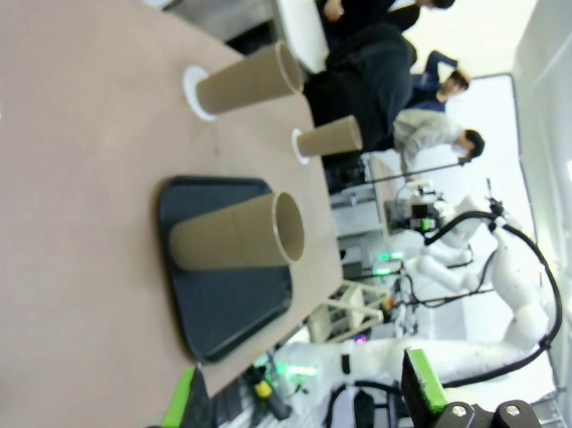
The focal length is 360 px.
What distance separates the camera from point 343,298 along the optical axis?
2008mm

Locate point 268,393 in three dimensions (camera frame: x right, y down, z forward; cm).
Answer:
(-3.9, 42.7, 79.8)

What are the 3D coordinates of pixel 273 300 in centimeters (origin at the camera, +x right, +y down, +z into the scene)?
(-2.3, 16.6, 68.7)

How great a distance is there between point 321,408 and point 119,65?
1.188 metres

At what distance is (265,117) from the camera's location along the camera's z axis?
79.9 centimetres

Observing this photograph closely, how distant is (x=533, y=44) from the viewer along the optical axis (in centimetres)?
291.7

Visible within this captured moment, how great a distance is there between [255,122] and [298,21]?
70.7cm

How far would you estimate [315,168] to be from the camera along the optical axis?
1.049 meters

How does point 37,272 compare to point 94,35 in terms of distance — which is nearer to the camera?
point 37,272

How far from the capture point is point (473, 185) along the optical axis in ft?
10.680

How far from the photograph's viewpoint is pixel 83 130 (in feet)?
1.155

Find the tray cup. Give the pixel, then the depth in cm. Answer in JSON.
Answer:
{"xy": [237, 242], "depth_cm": 40.1}

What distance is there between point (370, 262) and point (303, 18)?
1.717m

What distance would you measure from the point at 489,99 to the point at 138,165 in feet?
12.422

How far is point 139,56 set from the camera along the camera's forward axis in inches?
17.62

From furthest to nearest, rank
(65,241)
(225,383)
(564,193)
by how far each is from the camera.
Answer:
(564,193) > (225,383) > (65,241)

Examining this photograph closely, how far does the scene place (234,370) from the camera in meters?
0.529

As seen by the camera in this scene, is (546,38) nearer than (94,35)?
No
